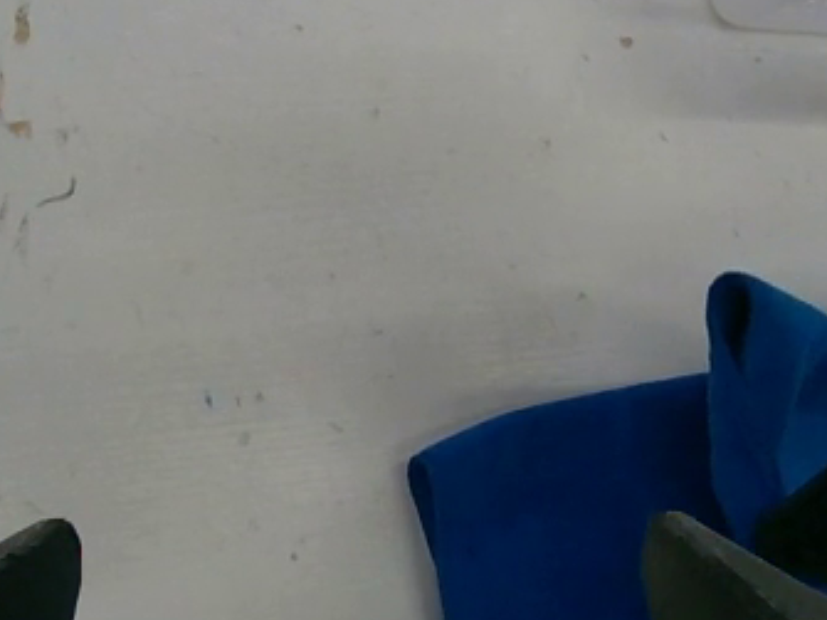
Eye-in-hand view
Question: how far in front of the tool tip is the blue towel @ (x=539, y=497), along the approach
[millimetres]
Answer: 127 mm along the approach axis.

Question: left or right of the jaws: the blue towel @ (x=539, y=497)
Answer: Pretty sure it's right.

